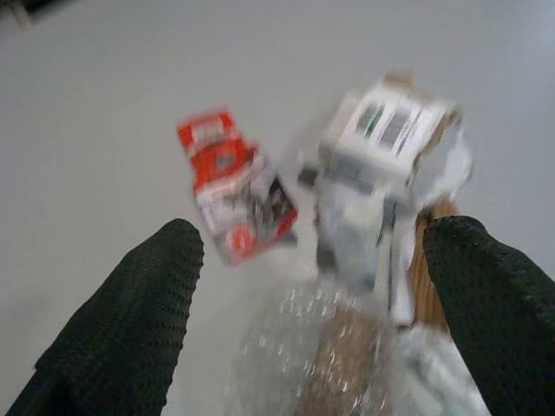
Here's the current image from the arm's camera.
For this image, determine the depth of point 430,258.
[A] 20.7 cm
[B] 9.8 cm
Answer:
[B] 9.8 cm
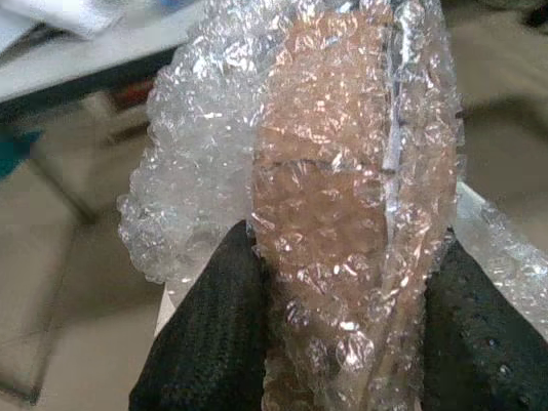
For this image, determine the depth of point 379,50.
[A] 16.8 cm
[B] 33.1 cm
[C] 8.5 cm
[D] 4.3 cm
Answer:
[C] 8.5 cm
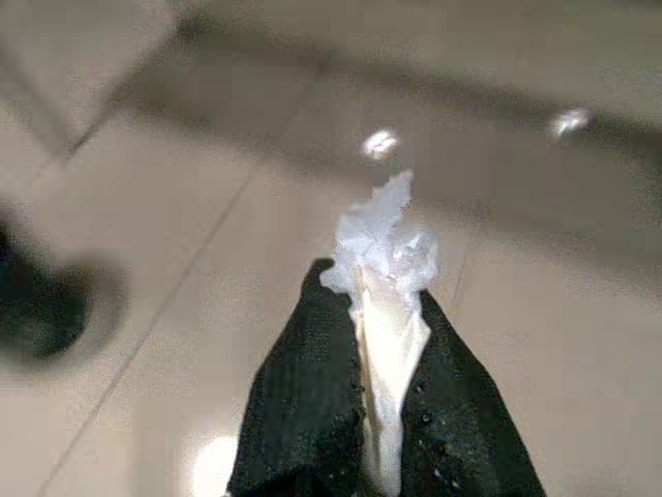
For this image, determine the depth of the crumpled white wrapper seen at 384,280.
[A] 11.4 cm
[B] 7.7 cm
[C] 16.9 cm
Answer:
[B] 7.7 cm
